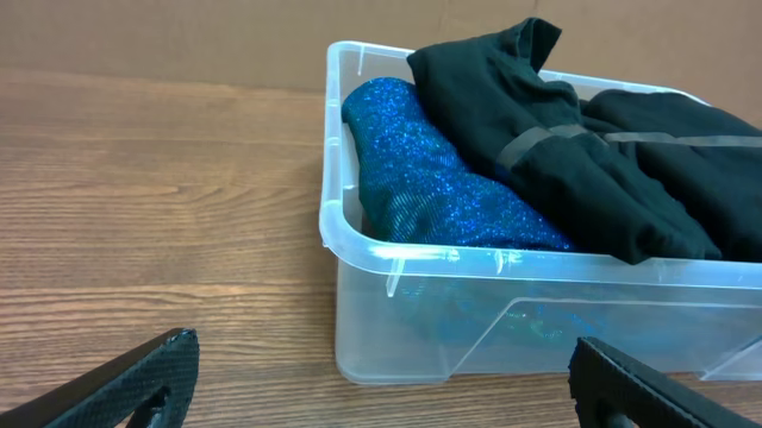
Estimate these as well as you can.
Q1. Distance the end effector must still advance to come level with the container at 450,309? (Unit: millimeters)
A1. 81

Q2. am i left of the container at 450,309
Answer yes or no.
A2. yes

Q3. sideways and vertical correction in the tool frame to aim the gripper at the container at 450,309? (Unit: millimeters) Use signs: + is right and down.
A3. (34, 54)

